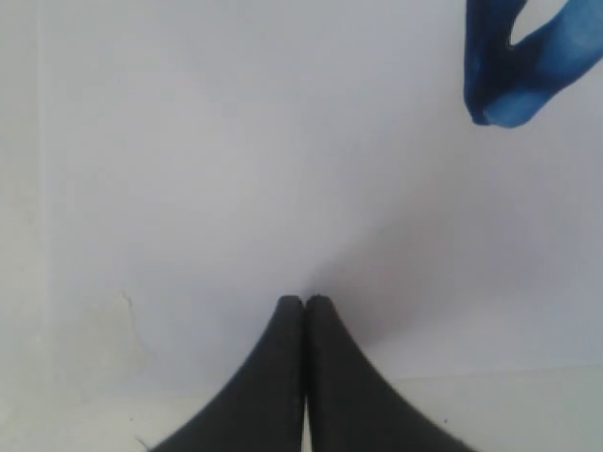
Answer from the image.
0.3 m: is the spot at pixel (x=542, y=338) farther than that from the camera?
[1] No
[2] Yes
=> 1
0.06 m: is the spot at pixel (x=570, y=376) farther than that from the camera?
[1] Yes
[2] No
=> 1
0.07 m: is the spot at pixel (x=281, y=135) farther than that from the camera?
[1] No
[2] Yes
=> 2
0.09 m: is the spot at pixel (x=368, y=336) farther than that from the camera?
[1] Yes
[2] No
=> 1
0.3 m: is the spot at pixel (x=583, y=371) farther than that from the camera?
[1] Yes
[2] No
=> 2
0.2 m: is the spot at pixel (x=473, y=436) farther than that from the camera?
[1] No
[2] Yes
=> 1
